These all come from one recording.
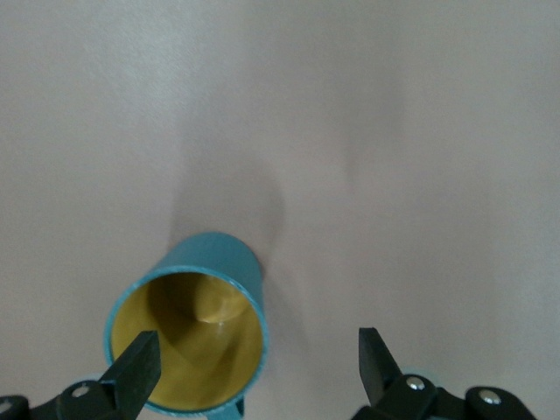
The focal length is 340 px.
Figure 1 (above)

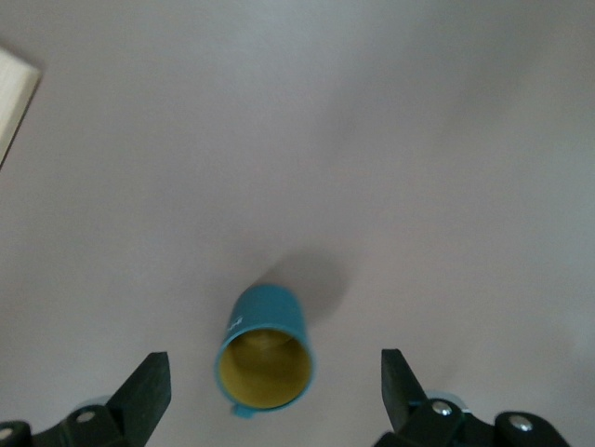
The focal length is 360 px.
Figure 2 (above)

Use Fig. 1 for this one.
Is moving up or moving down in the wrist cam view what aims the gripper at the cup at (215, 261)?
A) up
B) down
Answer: A
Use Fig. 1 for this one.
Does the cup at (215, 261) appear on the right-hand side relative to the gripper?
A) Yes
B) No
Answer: B
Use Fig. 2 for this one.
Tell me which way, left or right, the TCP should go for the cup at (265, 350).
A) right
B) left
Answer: B
